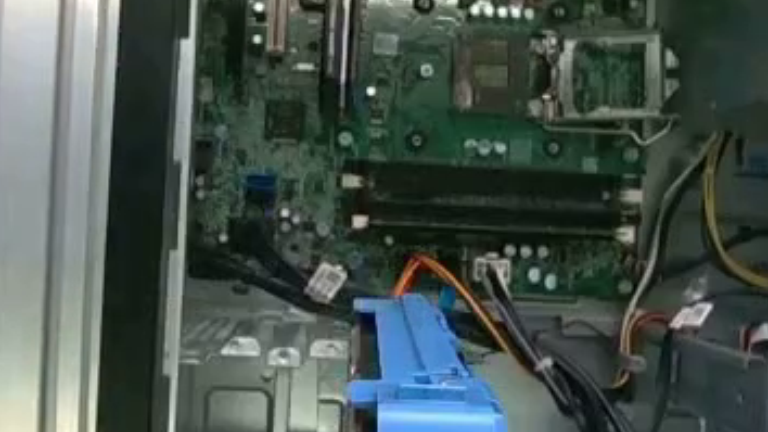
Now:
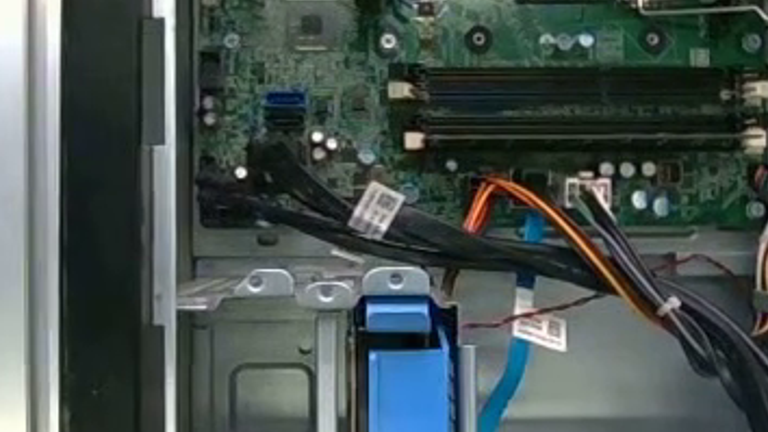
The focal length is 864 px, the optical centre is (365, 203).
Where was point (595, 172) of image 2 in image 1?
[500, 253]
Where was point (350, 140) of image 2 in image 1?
[310, 215]
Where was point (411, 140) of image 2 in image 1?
[357, 220]
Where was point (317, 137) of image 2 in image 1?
[285, 213]
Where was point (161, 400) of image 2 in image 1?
[165, 425]
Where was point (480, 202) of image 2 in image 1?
[408, 274]
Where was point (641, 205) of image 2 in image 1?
[535, 279]
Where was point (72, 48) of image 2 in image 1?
[117, 182]
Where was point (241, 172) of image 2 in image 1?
[223, 237]
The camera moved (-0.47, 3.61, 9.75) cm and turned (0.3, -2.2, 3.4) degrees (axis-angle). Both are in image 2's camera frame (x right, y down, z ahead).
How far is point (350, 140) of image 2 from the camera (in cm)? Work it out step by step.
In image 1: (310, 215)
Lens distortion: small
Corrected for the turn = (310, 215) rotated by (-0.3, 2.2, -3.4) degrees = (344, 222)
Disparity in y = 222 − 140 = 82 px
Pixels from centre = 222 − 203 = 19 px
Depth = (focal length × move down − pixels from centre × move ahead) / disparity = (864 × 3.61 − 19 × 9.75) / 82 = (3119.04 − 185.25) / 82 = 2933.79 / 82 = 35.8 cm
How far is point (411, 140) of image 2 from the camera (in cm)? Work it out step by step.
In image 1: (357, 220)
Lens distortion: small
Corrected for the turn = (357, 220) rotated by (-0.3, 2.2, -3.4) degrees = (391, 224)
Disparity in y = 224 − 140 = 84 px
Pixels from centre = 224 − 203 = 21 px
Depth = (focal length × move down − pixels from centre × move ahead) / disparity = (864 × 3.61 − 21 × 9.75) / 84 = (3119.04 − 204.75) / 84 = 2914.29 / 84 = 34.7 cm
